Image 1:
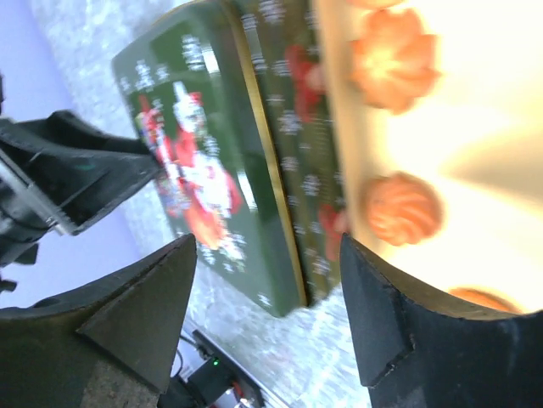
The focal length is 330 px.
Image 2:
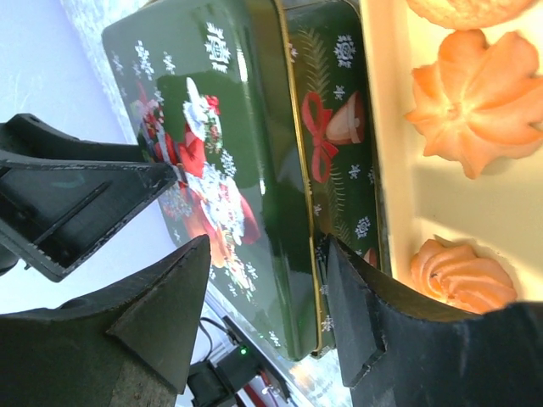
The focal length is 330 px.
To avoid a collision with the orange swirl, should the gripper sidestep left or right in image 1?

Left.

